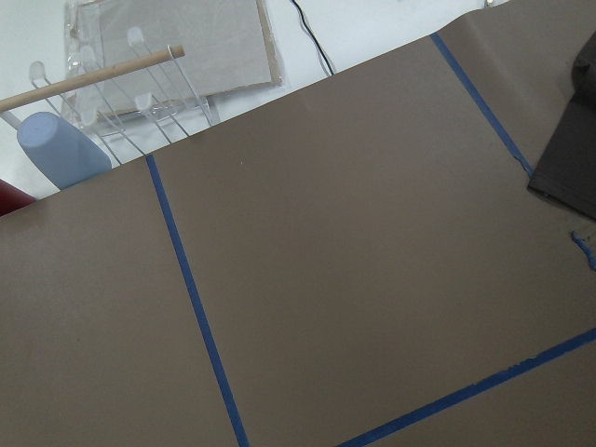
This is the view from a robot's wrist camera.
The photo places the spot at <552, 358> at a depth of 0.426 m.
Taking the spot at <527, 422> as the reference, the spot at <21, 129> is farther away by 0.100 m.
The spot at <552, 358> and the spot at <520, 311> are 0.053 m apart.
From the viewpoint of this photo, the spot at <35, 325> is 0.498 m away.
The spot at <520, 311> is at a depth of 0.444 m.
